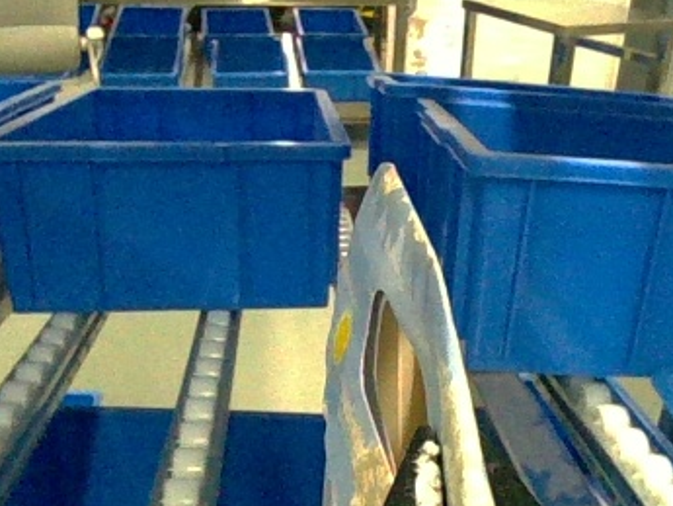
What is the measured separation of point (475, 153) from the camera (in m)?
0.545

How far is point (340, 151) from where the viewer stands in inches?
29.26

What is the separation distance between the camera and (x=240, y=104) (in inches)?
43.86

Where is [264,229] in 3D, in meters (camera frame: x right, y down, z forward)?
(-0.067, -0.023, 0.751)

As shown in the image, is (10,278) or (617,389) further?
(10,278)

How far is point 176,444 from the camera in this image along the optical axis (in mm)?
565

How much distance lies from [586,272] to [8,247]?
51.6 cm

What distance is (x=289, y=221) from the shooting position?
751mm

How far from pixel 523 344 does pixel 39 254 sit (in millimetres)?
454

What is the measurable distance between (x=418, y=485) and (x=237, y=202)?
26.40 inches

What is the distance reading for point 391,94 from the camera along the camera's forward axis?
0.876 metres

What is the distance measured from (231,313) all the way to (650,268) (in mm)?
419

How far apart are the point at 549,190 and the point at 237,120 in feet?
2.183

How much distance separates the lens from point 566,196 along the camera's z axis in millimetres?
535

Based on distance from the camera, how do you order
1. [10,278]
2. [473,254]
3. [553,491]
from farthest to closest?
[10,278], [473,254], [553,491]

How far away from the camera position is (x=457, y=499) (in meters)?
0.080

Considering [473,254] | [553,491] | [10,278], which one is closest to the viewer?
[553,491]

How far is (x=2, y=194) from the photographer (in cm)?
72.5

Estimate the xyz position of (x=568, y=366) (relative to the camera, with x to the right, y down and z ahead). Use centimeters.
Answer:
(17.5, 8.5, 58.2)

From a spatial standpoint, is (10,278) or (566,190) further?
(10,278)

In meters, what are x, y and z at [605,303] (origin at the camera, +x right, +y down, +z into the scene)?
(0.197, 0.037, 0.566)

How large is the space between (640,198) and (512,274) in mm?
103
